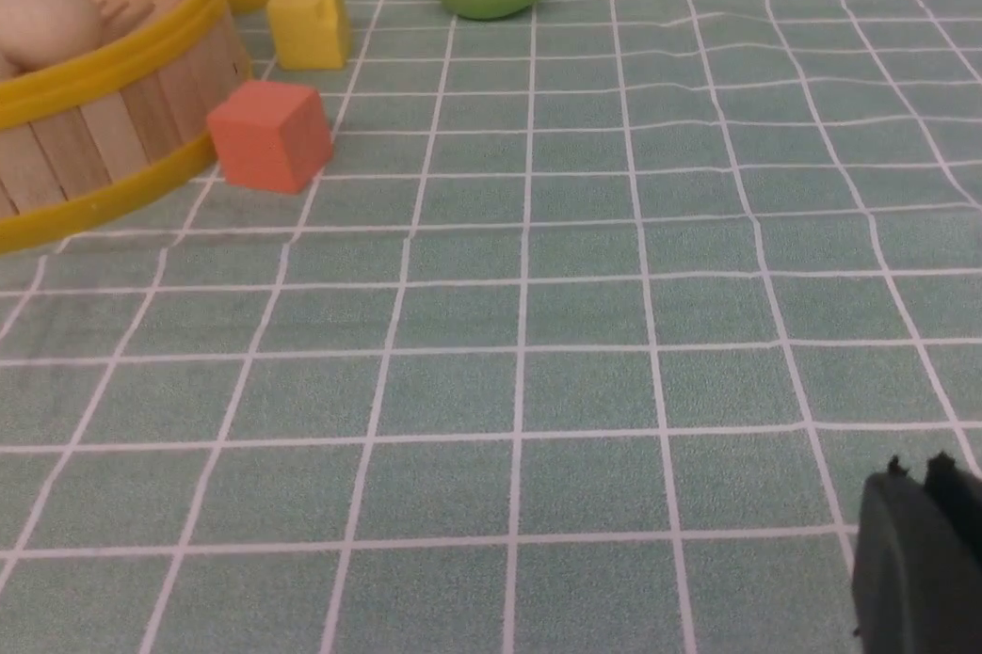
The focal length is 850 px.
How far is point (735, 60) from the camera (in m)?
0.446
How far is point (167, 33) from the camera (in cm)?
37.0
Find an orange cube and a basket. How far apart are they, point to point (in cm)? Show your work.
Orange cube: pixel (271, 135), depth ~ 36.4 cm
Basket: pixel (83, 133), depth ~ 34.8 cm
Gap in the image plane ~ 7.1 cm
Depth gap = 36.4 - 34.8 = 1.6 cm
Distance = sqrt(gap in the image plane**2 + depth gap**2) = sqrt(7.1**2 + 1.6**2) = 7.3 cm
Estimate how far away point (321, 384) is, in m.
0.294
